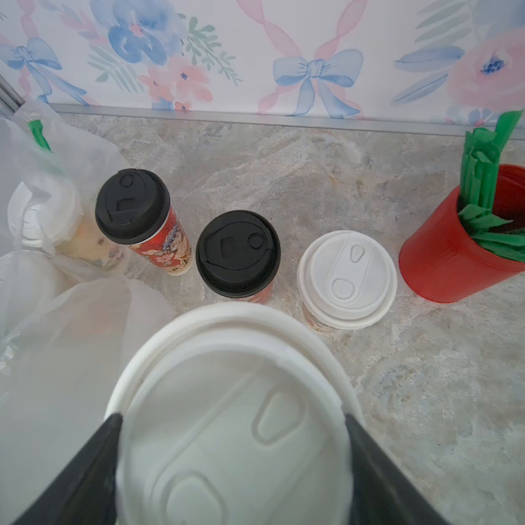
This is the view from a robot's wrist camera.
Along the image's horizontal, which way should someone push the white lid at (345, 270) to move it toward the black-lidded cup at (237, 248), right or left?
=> left
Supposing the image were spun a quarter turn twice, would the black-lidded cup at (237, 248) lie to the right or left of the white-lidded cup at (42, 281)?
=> left
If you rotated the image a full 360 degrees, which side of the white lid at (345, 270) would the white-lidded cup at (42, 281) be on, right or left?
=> left
